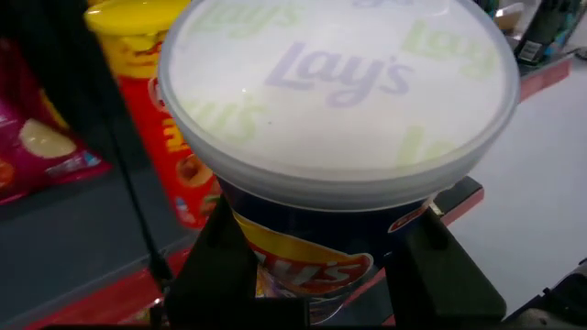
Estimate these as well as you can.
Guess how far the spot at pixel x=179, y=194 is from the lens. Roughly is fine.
28 centimeters.
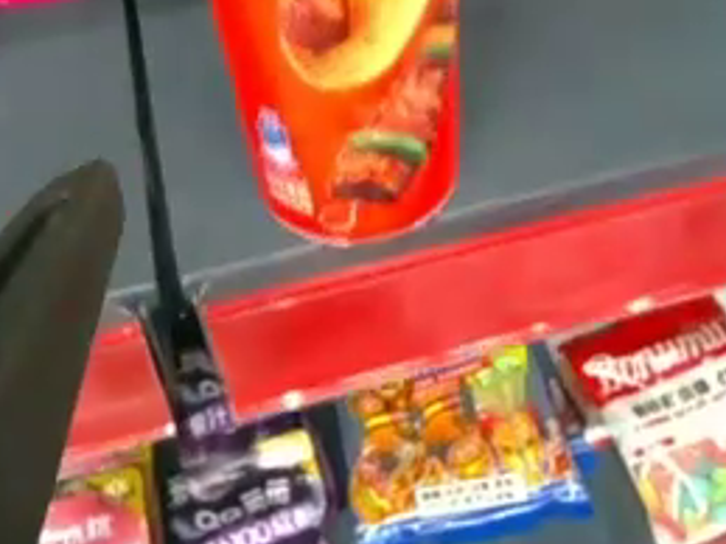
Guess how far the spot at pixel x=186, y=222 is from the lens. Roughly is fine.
29 centimeters.
